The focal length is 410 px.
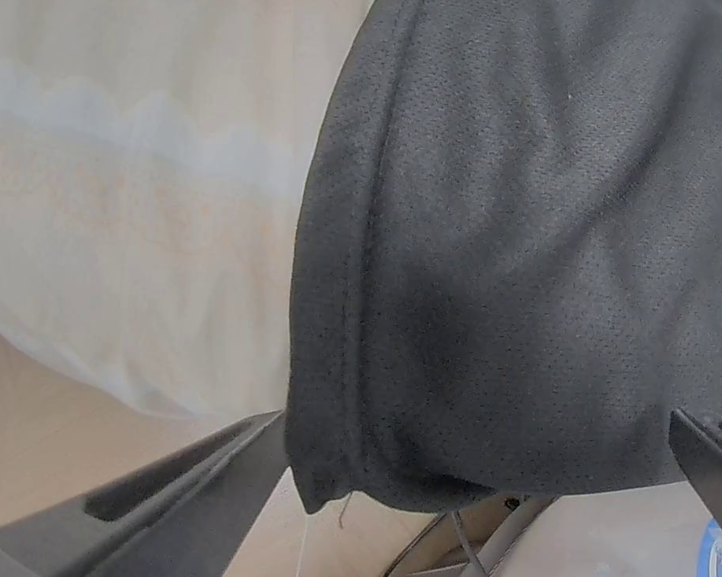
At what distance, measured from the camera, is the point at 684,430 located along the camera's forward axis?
0.246 feet

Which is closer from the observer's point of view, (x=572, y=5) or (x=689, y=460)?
(x=689, y=460)

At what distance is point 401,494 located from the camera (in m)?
0.104

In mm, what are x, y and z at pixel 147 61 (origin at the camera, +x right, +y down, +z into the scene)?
(-63, -59, 102)

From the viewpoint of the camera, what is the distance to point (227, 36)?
10.5cm

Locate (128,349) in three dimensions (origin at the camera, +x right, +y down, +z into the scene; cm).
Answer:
(-6.1, 1.7, 10.6)

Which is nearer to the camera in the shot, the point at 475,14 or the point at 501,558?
the point at 475,14

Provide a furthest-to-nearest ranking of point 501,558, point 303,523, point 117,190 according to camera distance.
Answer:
point 303,523 → point 501,558 → point 117,190

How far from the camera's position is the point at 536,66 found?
10.8cm

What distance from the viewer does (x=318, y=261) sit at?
3.80 inches

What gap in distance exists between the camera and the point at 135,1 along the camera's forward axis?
10.5cm

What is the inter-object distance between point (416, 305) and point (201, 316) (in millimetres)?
51

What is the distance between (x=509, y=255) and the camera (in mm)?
99

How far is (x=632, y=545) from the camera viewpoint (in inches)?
9.40

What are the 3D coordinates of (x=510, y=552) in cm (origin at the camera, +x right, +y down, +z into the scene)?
(10.0, 20.6, 27.5)

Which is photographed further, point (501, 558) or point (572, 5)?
point (501, 558)

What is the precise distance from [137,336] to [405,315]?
0.068m

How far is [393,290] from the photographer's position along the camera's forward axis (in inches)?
3.86

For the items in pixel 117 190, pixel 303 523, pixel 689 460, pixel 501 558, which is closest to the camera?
pixel 689 460

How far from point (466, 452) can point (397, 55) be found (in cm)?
10.8

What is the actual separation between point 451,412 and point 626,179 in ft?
0.285

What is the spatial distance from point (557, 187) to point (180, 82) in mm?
108

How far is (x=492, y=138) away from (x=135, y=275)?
0.326 ft
